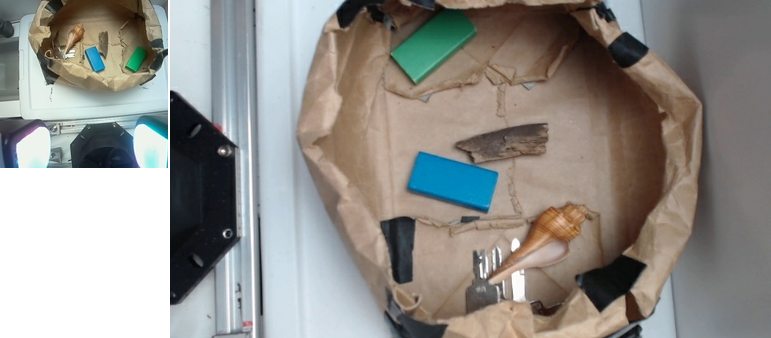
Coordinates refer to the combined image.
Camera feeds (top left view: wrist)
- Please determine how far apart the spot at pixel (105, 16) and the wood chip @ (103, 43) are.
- roughly 8.1 cm
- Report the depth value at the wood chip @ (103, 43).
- roughly 32.0 cm
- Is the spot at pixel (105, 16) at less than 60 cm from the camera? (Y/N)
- Y
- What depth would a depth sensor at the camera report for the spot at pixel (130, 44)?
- roughly 31.4 cm
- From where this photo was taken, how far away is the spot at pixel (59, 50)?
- roughly 31.9 cm
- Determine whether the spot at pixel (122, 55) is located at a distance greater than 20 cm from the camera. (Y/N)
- Y
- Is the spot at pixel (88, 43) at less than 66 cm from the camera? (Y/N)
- Y
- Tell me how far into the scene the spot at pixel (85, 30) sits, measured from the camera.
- roughly 32.8 cm
